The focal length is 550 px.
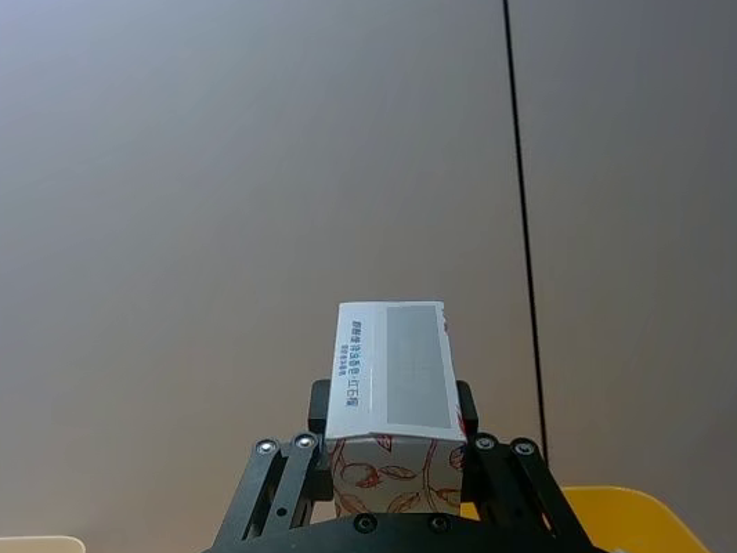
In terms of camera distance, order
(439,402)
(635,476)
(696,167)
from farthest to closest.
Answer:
1. (635,476)
2. (696,167)
3. (439,402)

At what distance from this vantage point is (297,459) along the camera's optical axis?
143mm

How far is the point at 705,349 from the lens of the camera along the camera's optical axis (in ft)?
1.322

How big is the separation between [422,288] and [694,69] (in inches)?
9.66

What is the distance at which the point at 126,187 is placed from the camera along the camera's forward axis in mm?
442

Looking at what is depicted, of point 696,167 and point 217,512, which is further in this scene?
point 217,512

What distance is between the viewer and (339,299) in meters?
0.432

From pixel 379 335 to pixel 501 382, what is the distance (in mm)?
286

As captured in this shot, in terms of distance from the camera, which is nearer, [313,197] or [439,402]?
[439,402]

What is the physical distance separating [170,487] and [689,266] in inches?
17.86

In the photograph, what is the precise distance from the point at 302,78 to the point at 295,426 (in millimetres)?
278

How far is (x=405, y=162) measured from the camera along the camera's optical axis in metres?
0.417

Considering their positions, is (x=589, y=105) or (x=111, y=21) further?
(x=111, y=21)

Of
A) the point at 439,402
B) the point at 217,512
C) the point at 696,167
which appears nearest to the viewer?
the point at 439,402

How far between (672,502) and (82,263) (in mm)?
513

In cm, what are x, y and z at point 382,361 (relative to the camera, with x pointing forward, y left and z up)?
(15.6, -0.4, -2.5)

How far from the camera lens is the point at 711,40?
38.3 centimetres

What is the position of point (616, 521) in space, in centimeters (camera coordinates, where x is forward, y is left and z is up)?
(38.6, -17.8, -17.6)

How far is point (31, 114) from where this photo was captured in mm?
448

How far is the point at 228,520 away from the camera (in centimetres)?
12.7

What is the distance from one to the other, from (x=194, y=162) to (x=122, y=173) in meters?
0.063

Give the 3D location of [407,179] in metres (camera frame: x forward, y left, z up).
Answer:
(0.418, -0.029, 0.074)

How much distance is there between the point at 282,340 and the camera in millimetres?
439
